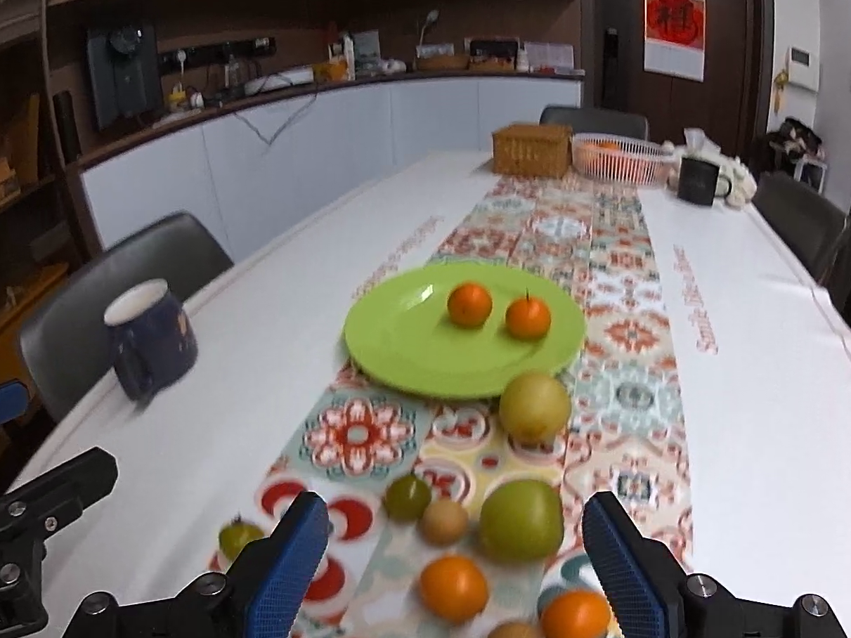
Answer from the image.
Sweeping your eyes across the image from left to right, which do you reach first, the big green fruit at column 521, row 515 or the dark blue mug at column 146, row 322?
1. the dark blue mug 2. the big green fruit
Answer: 1
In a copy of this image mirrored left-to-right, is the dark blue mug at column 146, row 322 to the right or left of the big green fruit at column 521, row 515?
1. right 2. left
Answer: 1
